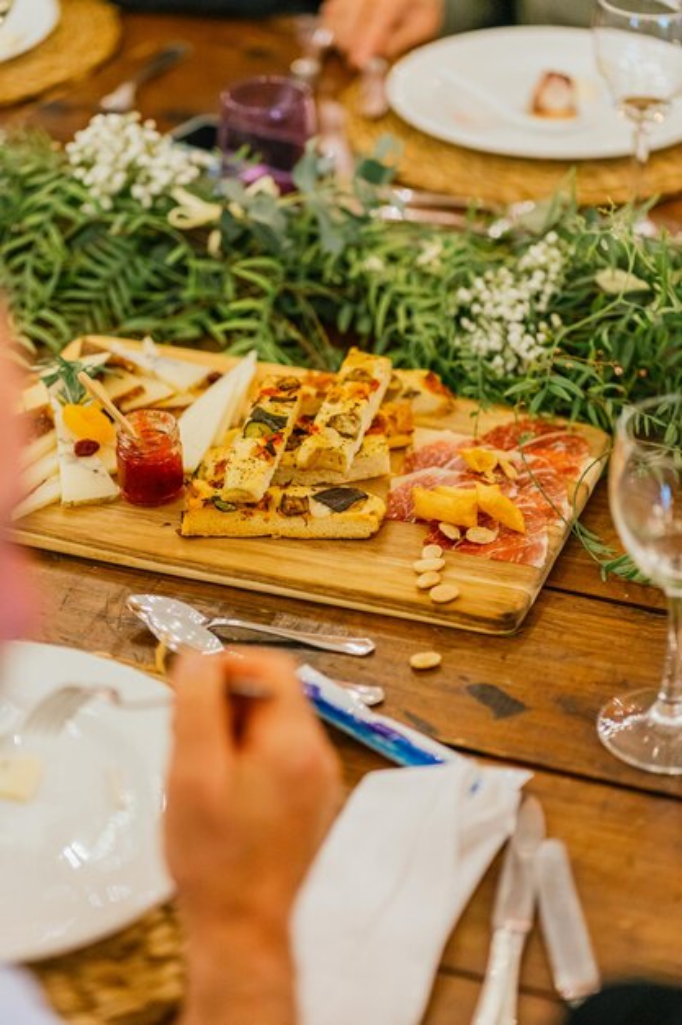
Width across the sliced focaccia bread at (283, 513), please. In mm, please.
33 millimetres.

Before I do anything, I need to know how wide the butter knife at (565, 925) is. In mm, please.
23 millimetres.

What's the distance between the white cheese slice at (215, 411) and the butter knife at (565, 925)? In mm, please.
558 millimetres.

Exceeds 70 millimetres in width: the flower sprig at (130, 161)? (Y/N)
Y.

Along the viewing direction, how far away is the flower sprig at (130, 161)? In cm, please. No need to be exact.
193 centimetres.

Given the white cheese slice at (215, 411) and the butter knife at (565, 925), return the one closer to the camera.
The butter knife.

